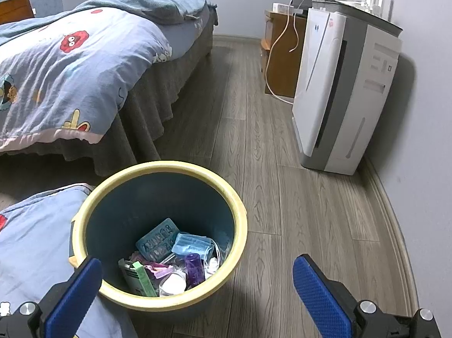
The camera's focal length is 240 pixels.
Query: How wide is the teal blister pack at pixel <157, 240> from the gripper's point of view (cm)? Format: JSON
Result: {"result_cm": 6.6}
Query: From the image, estimate how long the teal blister pack at pixel <157, 240> really is. Report lengths in cm. Format: JSON
Result: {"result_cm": 10.1}
Query: How far away from the viewer does the blue face mask at pixel <192, 245> sit (cm)? Format: JSON
Result: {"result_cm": 47.6}
Query: Camera-to-blue cartoon quilt at pixel <45, 76> range (cm)? Format: JSON
Result: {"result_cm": 43.9}
Query: how far between the teal blister pack at pixel <157, 240> and the white air purifier at pixel <343, 96>
Report lengths in cm. Format: JSON
Result: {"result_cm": 67.0}
Query: I'd like to know which is nearer the camera: the white air purifier at pixel <343, 96> or the teal blister pack at pixel <157, 240>. Format: JSON
Result: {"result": "teal blister pack"}
